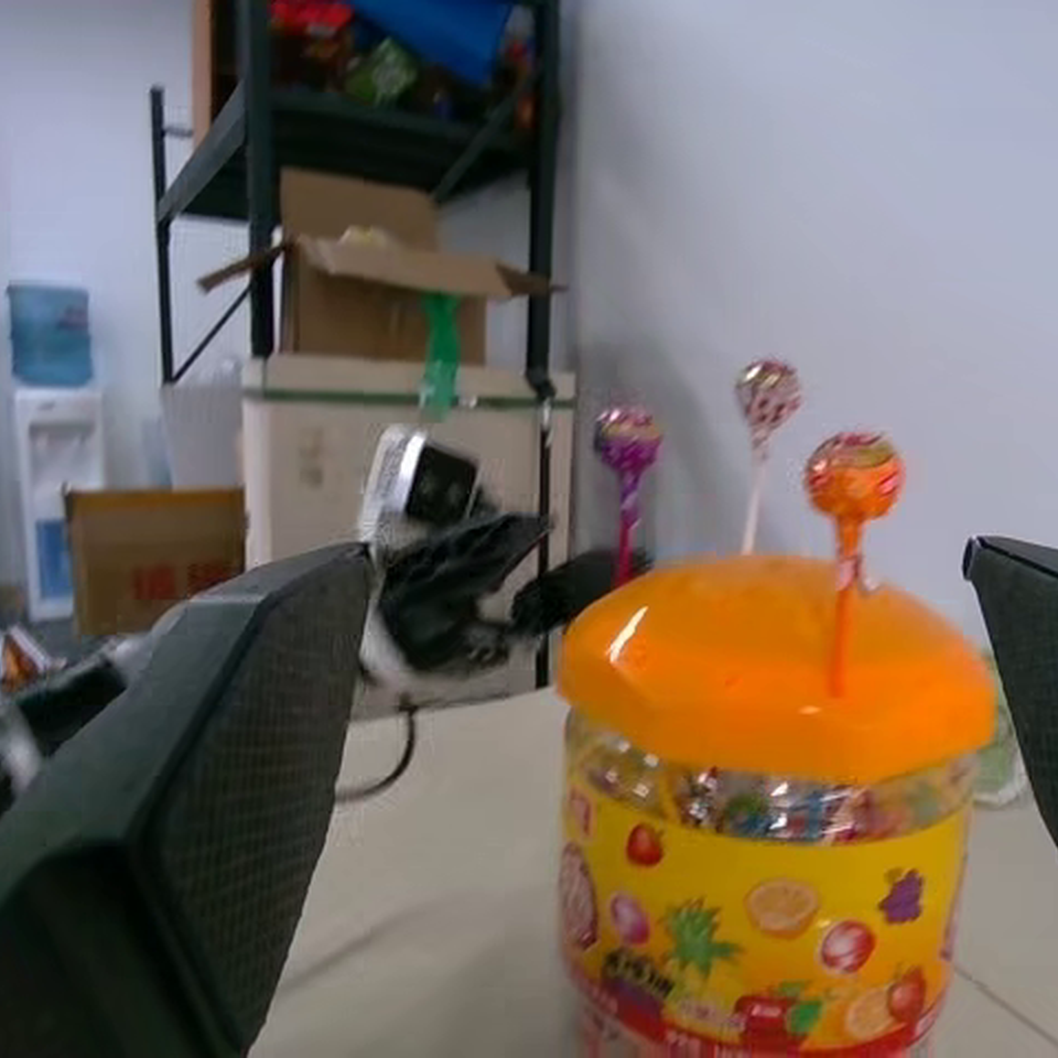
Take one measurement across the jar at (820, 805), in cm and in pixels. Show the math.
Physical size ~ 13.2 cm
Opposite edges: (565, 805), (970, 805)
Size in the image = 970 - 565 = 405 px
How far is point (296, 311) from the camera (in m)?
1.014
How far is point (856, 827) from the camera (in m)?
0.252
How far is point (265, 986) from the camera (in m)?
0.071
